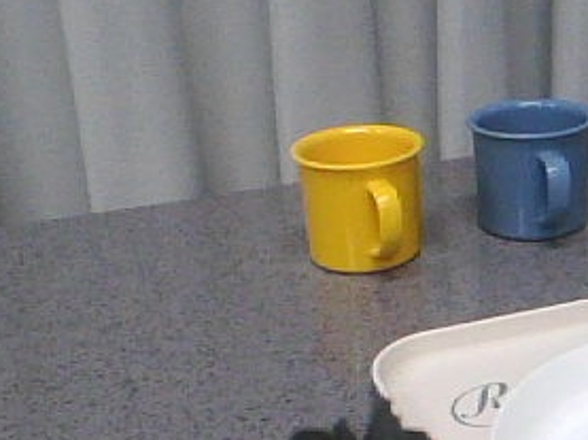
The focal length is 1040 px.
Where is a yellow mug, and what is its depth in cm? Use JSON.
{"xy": [359, 166], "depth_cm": 57.6}
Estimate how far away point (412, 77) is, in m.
0.782
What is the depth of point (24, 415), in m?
0.487
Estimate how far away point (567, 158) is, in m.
0.613
